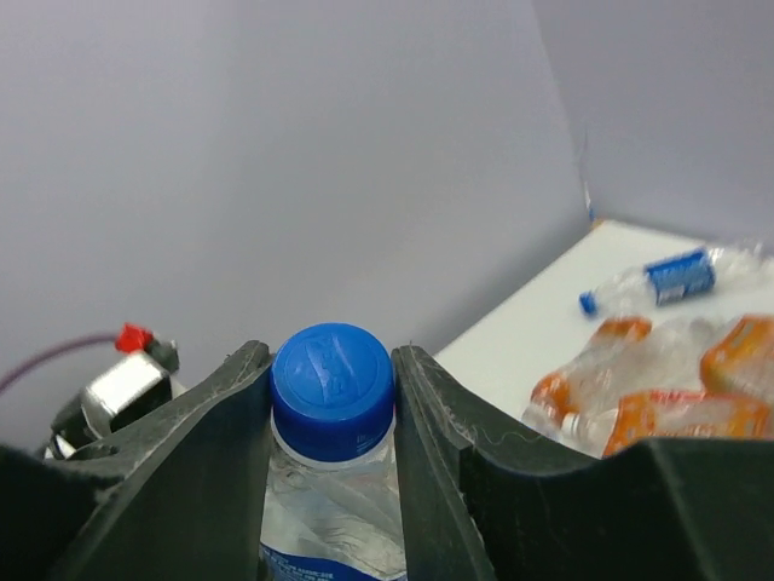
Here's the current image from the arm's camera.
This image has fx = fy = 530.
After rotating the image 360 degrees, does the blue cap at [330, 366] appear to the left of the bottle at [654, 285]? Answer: yes
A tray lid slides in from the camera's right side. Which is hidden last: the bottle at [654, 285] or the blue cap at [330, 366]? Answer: the blue cap
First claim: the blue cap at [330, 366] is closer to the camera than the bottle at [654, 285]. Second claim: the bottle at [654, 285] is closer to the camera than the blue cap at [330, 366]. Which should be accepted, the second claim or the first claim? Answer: the first claim
